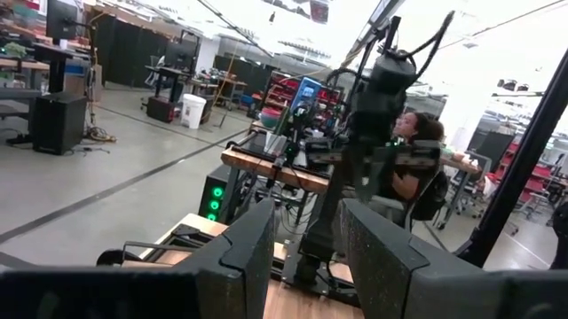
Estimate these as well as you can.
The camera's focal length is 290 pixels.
* **farthest of the point at (203, 21) and the point at (52, 68):** the point at (203, 21)
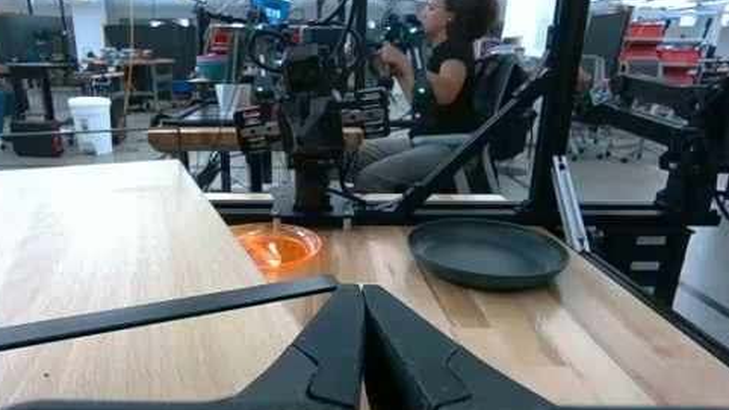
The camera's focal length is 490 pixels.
* **farthest of the point at (89, 117) and the point at (155, 206):** the point at (89, 117)
